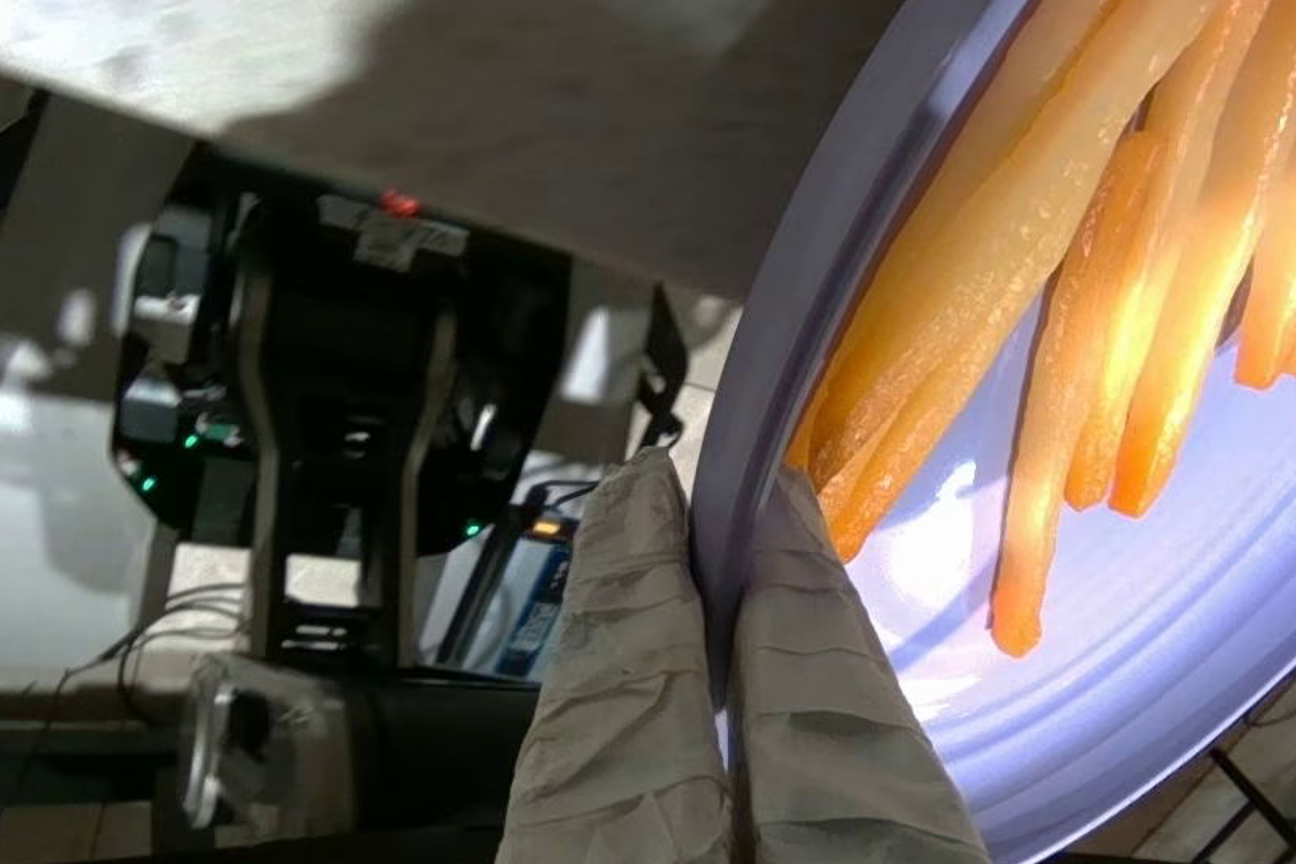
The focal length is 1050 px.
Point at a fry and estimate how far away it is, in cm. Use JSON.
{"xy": [1071, 333], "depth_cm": 14.9}
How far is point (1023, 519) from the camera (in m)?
0.166
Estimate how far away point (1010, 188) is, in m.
0.121
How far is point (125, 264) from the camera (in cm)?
71.3
